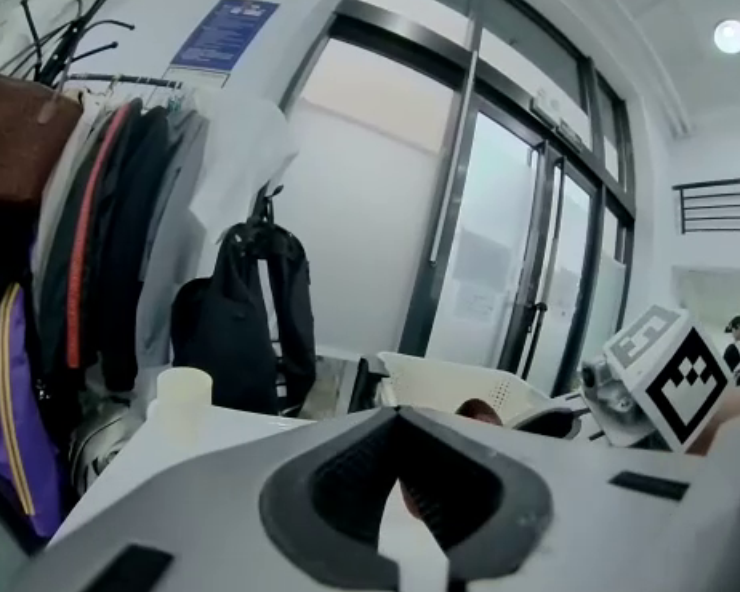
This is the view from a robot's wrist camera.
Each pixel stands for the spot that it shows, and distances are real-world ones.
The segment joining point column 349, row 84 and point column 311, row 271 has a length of 42.3 inches.
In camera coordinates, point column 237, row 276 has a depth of 19.1 inches.
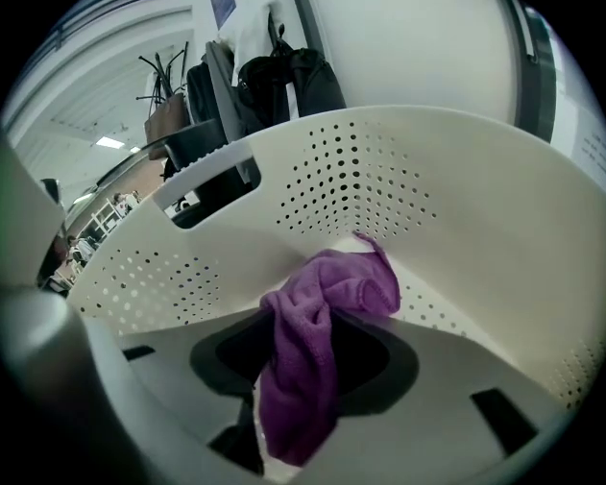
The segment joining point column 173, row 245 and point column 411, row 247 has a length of 7.7 inches.
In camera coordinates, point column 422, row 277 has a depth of 4.6 inches.
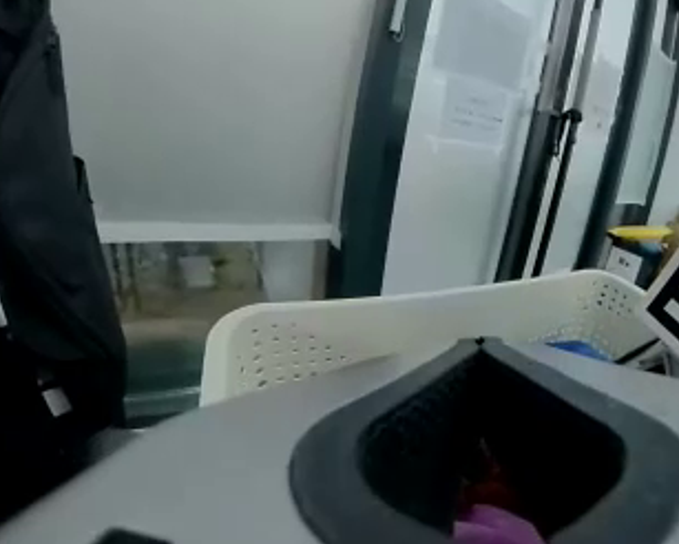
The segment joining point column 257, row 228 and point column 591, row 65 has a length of 58.3 inches.
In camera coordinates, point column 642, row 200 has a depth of 73.7 inches.
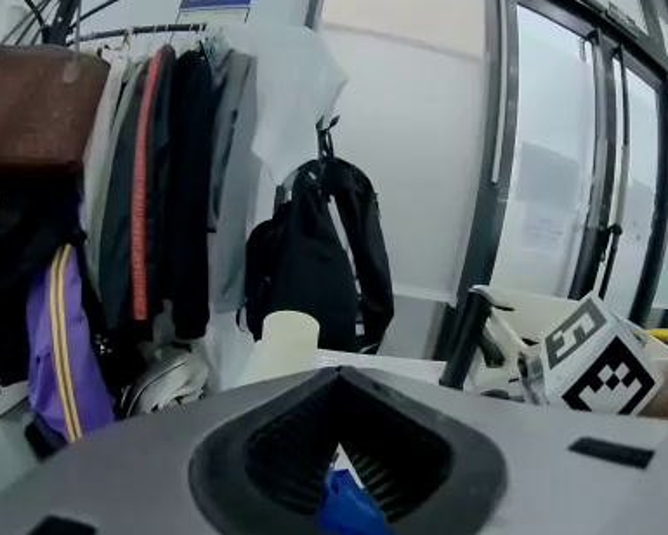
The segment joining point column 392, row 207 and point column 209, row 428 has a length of 46.2 inches.
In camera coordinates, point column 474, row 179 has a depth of 43.4 inches.
